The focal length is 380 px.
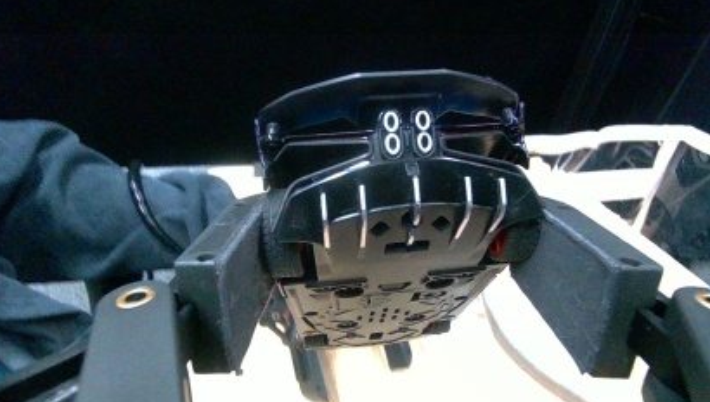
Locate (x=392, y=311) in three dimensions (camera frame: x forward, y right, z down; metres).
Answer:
(0.125, 0.012, 0.037)

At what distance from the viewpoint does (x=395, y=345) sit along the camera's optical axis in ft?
1.026

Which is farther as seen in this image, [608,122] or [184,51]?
[608,122]

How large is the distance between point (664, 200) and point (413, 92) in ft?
1.152

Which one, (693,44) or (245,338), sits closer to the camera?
(245,338)

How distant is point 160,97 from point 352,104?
4.251ft

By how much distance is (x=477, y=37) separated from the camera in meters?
1.231

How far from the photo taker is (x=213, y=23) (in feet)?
3.556

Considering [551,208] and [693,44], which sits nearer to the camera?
[551,208]

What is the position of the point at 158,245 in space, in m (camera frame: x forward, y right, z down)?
(0.370, -0.193, 0.043)

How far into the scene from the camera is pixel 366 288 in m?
0.099

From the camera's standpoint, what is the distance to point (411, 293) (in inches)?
4.33

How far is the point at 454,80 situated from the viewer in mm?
80

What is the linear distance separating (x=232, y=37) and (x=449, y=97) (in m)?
1.193

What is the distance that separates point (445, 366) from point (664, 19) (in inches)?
56.47

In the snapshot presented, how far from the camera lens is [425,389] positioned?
310 millimetres

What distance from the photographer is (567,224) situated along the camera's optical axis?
0.082 m

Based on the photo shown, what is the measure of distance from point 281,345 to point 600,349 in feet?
0.986

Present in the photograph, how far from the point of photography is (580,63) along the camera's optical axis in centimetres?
132.6

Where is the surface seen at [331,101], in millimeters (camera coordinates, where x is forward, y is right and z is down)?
(80, -5, -21)

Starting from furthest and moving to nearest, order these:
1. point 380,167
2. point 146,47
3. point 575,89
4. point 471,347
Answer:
point 575,89
point 146,47
point 471,347
point 380,167

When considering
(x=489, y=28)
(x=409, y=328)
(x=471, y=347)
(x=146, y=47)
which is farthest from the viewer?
(x=489, y=28)

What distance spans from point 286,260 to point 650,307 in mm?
74
